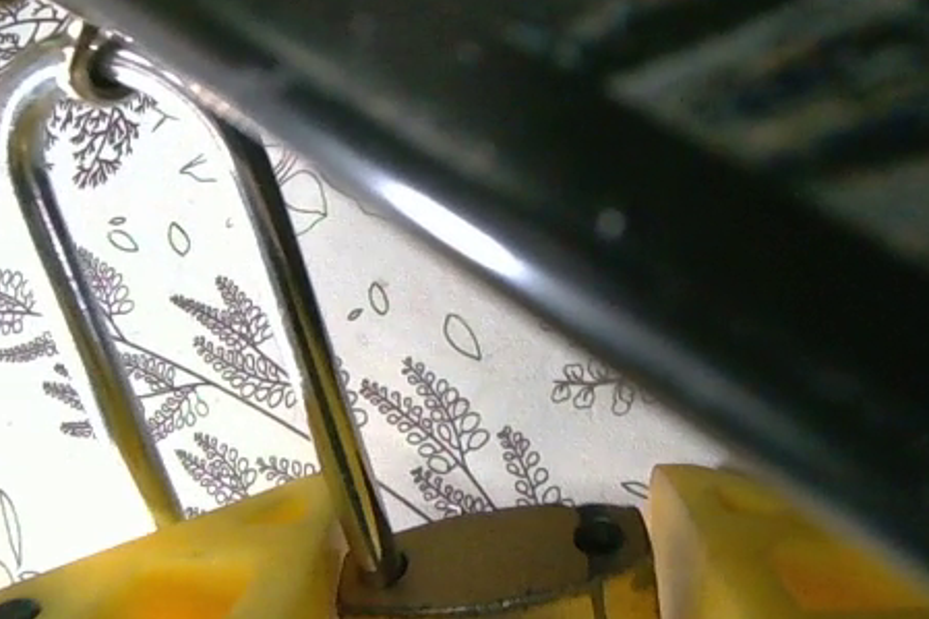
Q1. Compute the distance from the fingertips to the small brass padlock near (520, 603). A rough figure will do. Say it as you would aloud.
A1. two centimetres

